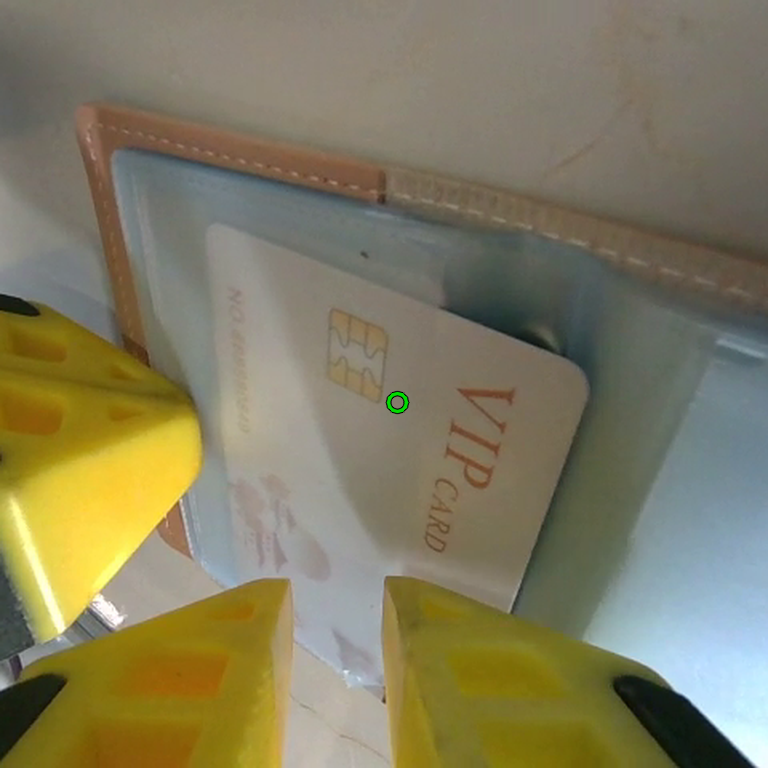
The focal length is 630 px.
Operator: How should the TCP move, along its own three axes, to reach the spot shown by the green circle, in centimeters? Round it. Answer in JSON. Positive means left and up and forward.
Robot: {"left_cm": -1, "up_cm": 3, "forward_cm": 1}
